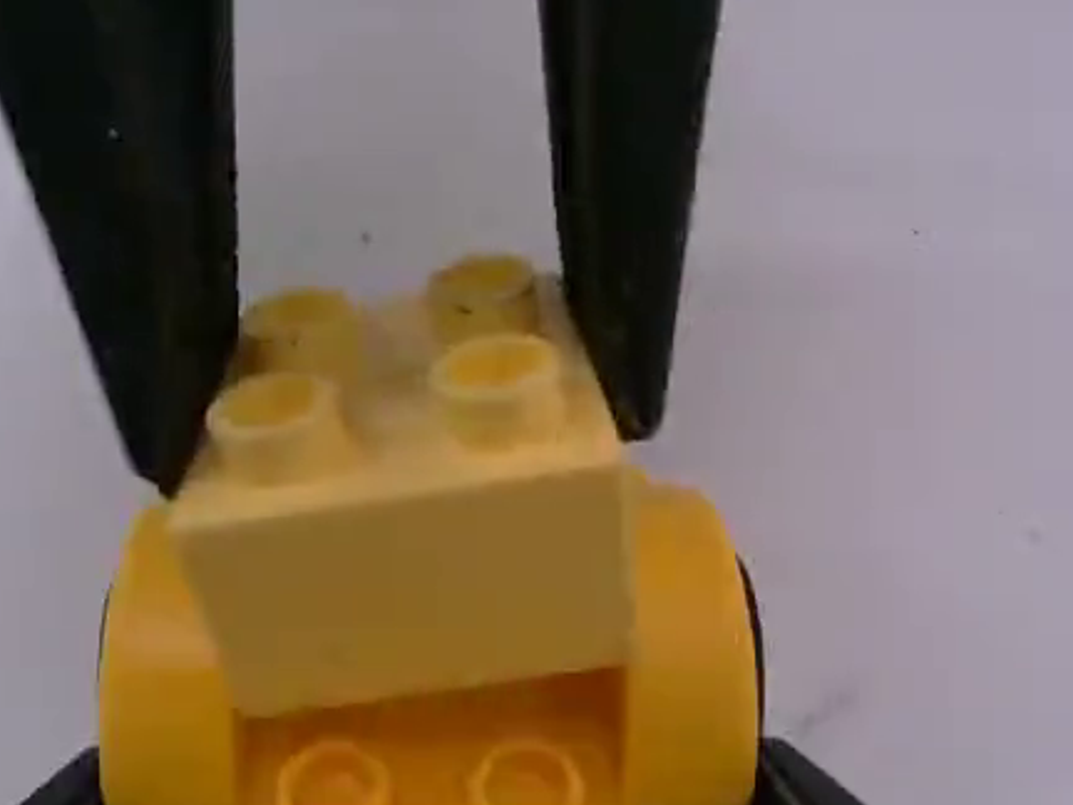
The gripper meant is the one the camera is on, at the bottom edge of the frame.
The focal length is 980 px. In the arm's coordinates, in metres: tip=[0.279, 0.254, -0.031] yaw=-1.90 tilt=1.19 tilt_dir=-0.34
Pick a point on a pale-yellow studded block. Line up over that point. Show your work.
Pale-yellow studded block: pixel (408, 590)
Going straight down, the gripper lands at: (447, 798)
Offset right in the picture: about -0.003 m
Offset up in the picture: about 0.001 m
Picture right, in the arm's axes = (cos(yaw), sin(yaw)) = (cos(-1.90), sin(-1.90)) = (-0.323, -0.946)
Picture up, in the arm's axes = (-sin(yaw), cos(yaw)) = (0.946, -0.323)
Move = offset right * picture right + offset up * picture up = -0.003 * (-0.323, -0.946) + 0.001 * (0.946, -0.323) = (0.002, 0.003) m
Target = tip + move = (0.279, 0.254) + (0.002, 0.003) = (0.281, 0.257) m
Distance to move = sqrt(0.002^2 + 0.003^2) = 0.004 m
Lined up before moving (within 0.02 m)? 0.004 < 0.02, so yes
